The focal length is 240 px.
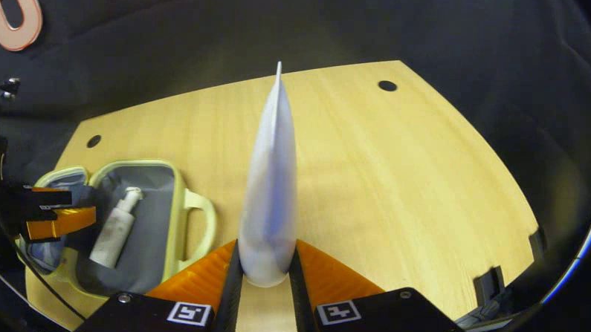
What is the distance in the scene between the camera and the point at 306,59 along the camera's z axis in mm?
587

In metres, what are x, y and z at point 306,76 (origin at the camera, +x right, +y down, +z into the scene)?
(0.038, -0.283, 0.628)

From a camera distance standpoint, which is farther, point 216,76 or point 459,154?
point 216,76

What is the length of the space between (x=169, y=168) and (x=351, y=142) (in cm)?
35.6

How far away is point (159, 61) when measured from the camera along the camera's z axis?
0.460 metres

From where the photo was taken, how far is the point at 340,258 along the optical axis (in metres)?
0.339

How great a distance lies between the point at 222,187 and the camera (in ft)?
1.396

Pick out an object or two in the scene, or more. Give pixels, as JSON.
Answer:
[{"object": "white tube", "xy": [270, 177]}]

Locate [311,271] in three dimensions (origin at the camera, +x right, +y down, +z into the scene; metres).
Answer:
(0.010, 0.060, 0.109)

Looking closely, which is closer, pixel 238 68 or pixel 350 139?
pixel 350 139

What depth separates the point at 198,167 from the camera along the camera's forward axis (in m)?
0.456

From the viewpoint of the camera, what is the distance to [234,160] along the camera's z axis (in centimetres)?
46.5

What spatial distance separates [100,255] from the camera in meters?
0.267

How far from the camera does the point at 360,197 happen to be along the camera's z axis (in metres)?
0.401

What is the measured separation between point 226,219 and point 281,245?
0.296 m

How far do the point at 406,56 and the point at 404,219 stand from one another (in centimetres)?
59.3

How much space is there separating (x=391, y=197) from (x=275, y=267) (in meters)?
0.331
